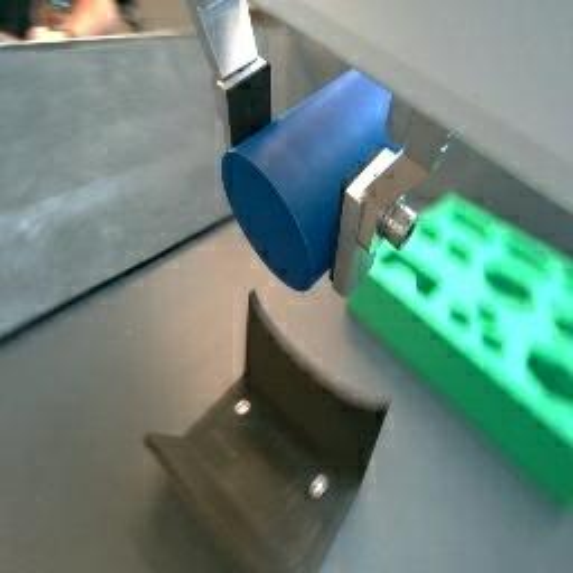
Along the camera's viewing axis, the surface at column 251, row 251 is 17.6 in out.
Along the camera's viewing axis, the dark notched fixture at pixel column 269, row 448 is 10.6 in out.
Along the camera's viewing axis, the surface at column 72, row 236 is 13.9 in out.
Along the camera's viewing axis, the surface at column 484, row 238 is 17.2 in out.
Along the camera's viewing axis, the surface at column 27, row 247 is 12.9 in out.
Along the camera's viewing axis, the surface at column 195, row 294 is 15.1 in out.
